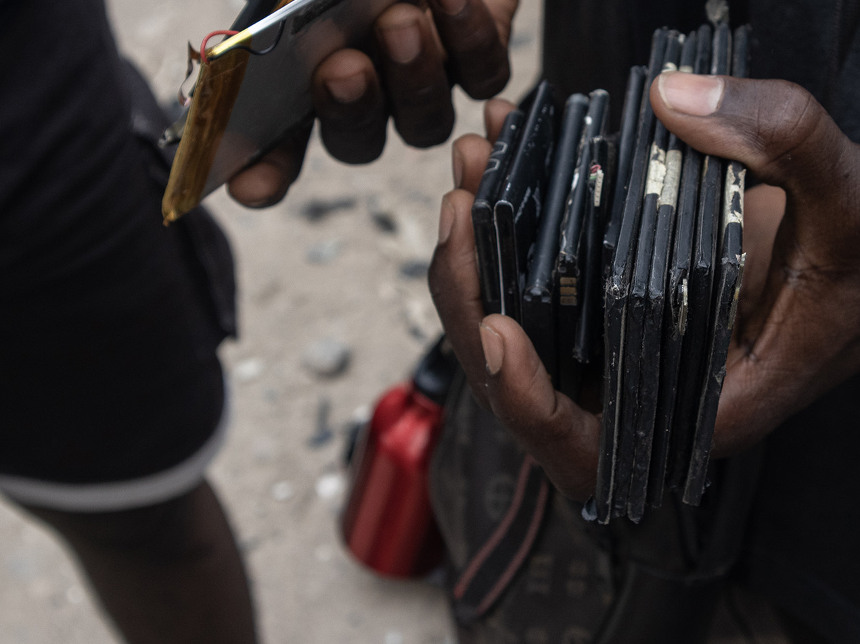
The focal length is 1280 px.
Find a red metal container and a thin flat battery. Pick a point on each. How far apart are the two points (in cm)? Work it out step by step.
Red metal container: pixel (398, 475), depth ≈ 67.9 cm
Thin flat battery: pixel (620, 296), depth ≈ 28.6 cm
Offset in the image plane ≈ 16.7 cm
Depth offset = 67.9 - 28.6 = 39.3 cm
Straight-line distance = √(offset in the image plane² + depth offset²) = √(16.7² + 39.3²) = 42.7 cm
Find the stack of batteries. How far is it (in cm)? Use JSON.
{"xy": [622, 265], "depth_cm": 29.1}
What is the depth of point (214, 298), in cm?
57.4
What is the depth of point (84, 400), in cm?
52.5
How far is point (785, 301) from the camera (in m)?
0.332
